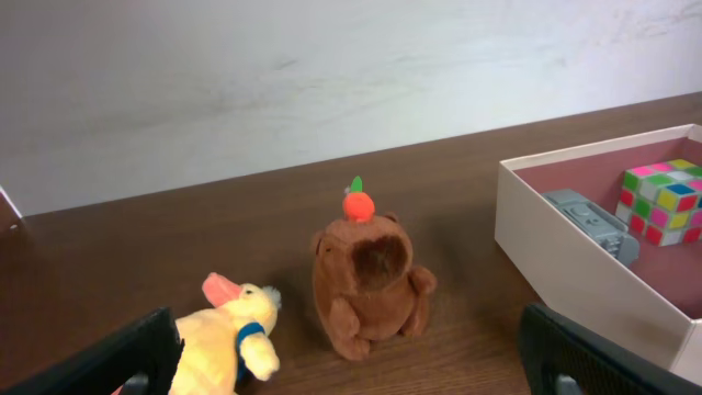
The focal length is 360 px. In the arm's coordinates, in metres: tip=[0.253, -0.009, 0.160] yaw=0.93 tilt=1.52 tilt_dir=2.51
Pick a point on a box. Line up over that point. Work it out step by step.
Box: pixel (606, 295)
Going straight down, the gripper lands: below the image
Gap right in the image ~ 0.144 m
Gap up in the image ~ 0.094 m
Image right, in the arm's axes = (cos(yaw), sin(yaw)) = (cos(0.93), sin(0.93)) = (0.598, 0.802)
Image up, in the arm's axes = (-sin(yaw), cos(yaw)) = (-0.802, 0.598)
Move = gap right * image right + gap up * image up = 0.144 * (0.598, 0.802) + 0.094 * (-0.802, 0.598) = (0.011, 0.172) m
New position = tip + move = (0.253, -0.009) + (0.011, 0.172) = (0.264, 0.163) m
Length of the move = sqrt(0.011**2 + 0.172**2) = 0.172 m
Already lined up (within 0.02 m)? 0.172 >= 0.02, so no
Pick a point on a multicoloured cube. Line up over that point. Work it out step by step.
Multicoloured cube: pixel (659, 207)
Going straight down, the gripper lands: below the image
Gap right in the image ~ 0.262 m
Gap up in the image ~ 0.205 m
Image right, in the arm's axes = (cos(yaw), sin(yaw)) = (cos(0.93), sin(0.93)) = (0.598, 0.802)
Image up, in the arm's axes = (-sin(yaw), cos(yaw)) = (-0.802, 0.598)
Move = gap right * image right + gap up * image up = 0.262 * (0.598, 0.802) + 0.205 * (-0.802, 0.598) = (-0.008, 0.333) m
New position = tip + move = (0.253, -0.009) + (-0.008, 0.333) = (0.245, 0.324) m
Length of the move = sqrt((-0.008)**2 + 0.333**2) = 0.333 m
Already lined up (within 0.02 m)? 0.333 >= 0.02, so no
